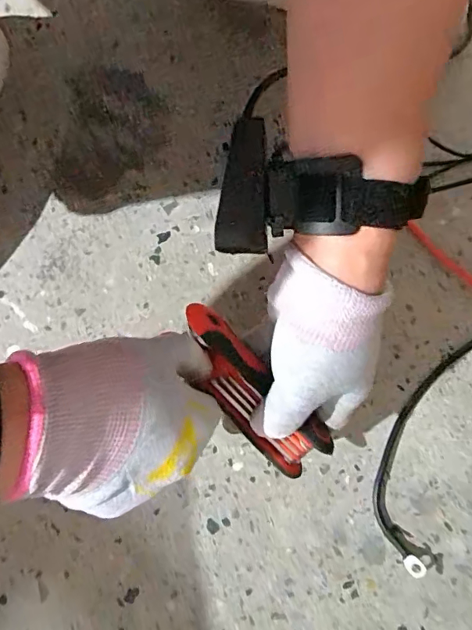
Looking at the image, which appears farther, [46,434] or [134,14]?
[134,14]

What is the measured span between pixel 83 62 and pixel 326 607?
49.5 cm

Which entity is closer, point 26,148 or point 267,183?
point 267,183

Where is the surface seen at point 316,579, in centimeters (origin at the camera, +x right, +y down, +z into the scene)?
(5.7, 18.7, 34.6)

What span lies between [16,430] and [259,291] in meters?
0.24

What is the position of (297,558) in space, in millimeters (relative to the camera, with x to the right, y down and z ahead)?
(44, 174, 350)

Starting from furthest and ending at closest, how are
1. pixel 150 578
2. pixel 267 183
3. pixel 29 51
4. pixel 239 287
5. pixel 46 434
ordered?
pixel 29 51, pixel 239 287, pixel 150 578, pixel 267 183, pixel 46 434

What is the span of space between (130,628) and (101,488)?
0.18m

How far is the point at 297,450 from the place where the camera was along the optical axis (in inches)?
12.03

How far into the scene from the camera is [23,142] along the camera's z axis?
429 mm

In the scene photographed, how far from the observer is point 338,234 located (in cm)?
23.4

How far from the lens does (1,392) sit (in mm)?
187

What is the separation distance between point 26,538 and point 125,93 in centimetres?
37.7

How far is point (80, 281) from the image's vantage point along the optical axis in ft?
1.31

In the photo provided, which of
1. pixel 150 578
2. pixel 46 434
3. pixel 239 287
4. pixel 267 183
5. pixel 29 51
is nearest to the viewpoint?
pixel 46 434

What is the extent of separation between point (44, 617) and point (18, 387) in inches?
9.53

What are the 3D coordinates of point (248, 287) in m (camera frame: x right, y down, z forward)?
(0.010, -0.023, 0.400)

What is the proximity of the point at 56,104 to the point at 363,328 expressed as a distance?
14.03 inches

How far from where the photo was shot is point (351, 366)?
25.3 centimetres

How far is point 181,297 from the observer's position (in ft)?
1.31

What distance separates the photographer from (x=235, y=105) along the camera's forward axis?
43.7cm

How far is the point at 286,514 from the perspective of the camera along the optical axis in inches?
14.05

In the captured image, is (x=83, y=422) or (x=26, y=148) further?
(x=26, y=148)
